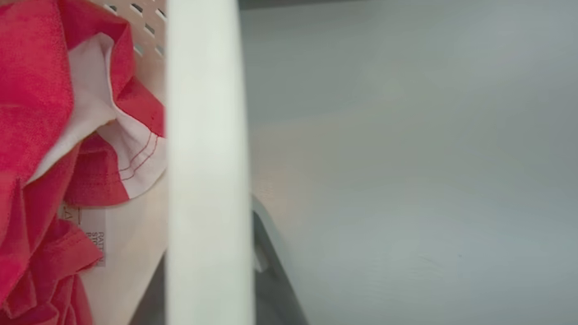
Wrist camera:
Query: Say the depth of the surface at x=466, y=112.
Result: 35.0 cm
Query: What's the distance from my viewpoint to the surface at x=458, y=146?
Result: 35.2 cm
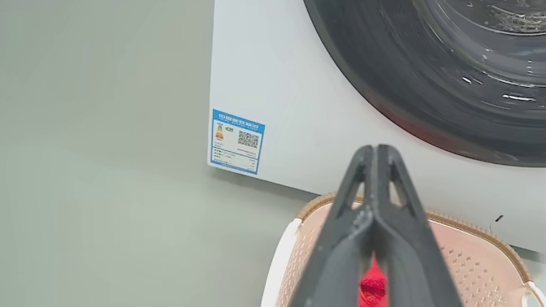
Query: Say the depth of the surface at x=497, y=154.
Result: 42.1 cm
Query: What's the distance from my viewpoint to the surface at x=484, y=32?
Result: 37.0 cm
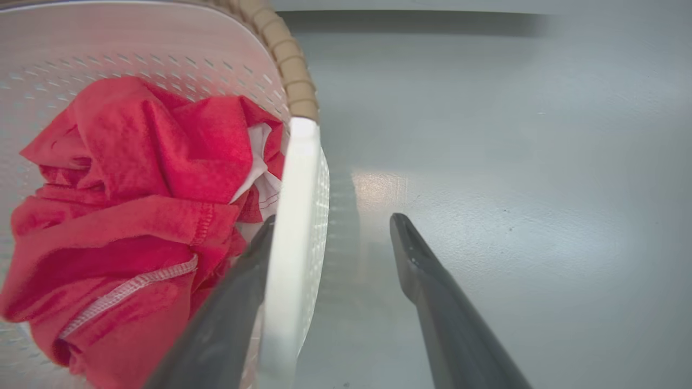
Query: Say the depth of the surface at x=450, y=76.
Result: 21.4 cm
Query: What's the distance from my viewpoint to the surface at x=505, y=68?
Result: 20.4 cm
